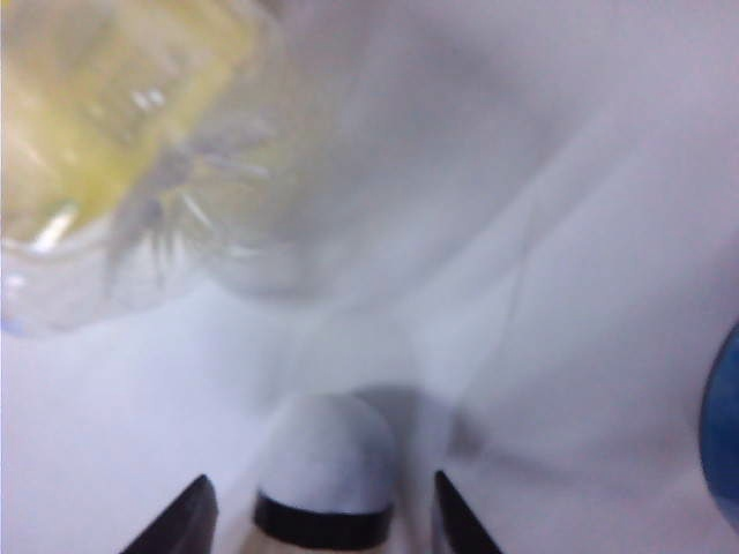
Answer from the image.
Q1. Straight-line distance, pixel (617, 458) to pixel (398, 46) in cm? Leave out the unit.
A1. 9.3

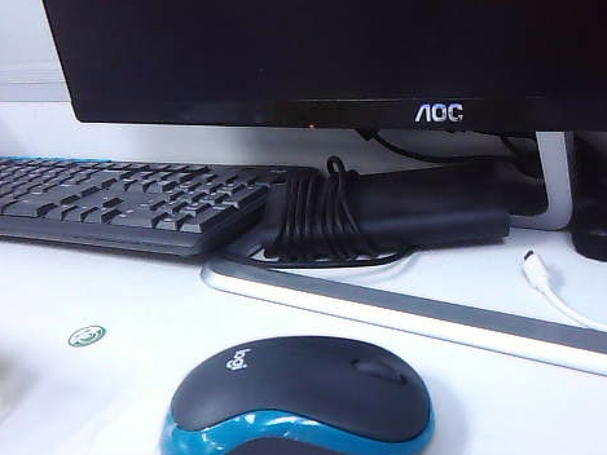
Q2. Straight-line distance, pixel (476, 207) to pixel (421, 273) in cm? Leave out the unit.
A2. 5.2

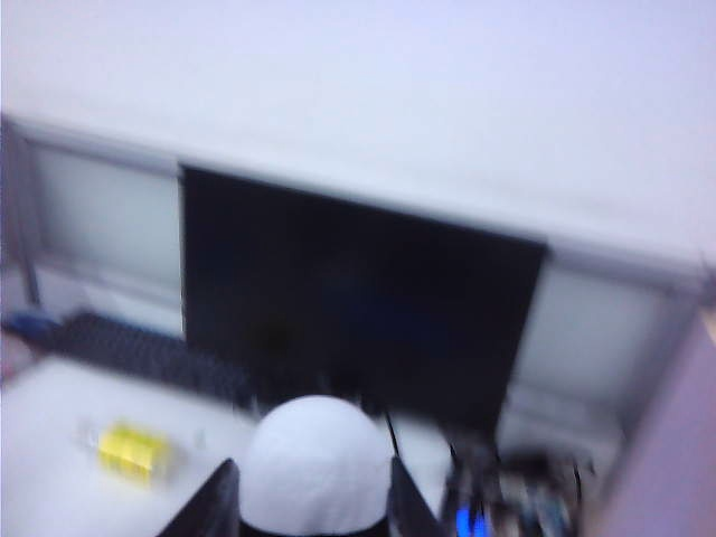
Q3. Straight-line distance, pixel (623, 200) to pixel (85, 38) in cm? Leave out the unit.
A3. 89.8

